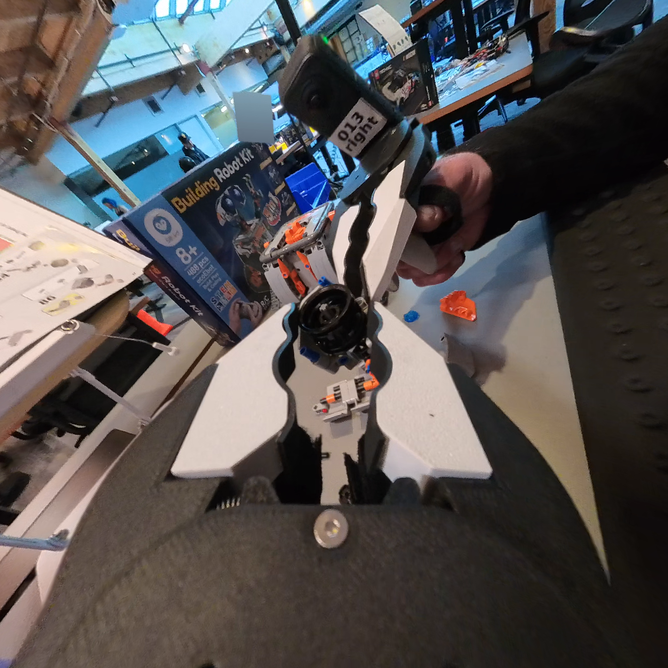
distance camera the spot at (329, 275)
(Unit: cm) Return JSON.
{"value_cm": 31.6}
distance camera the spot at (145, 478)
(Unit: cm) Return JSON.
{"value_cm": 6.1}
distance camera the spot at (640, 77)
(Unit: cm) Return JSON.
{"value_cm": 22.6}
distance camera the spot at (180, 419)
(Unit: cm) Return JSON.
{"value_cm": 7.4}
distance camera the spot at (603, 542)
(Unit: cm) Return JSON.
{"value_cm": 13.5}
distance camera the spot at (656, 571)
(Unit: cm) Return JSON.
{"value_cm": 11.5}
